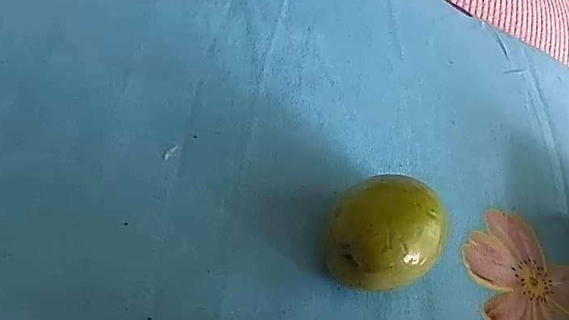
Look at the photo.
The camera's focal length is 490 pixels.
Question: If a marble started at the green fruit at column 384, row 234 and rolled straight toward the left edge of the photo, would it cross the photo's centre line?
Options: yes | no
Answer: yes

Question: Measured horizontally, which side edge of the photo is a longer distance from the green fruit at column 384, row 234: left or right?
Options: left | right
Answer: left

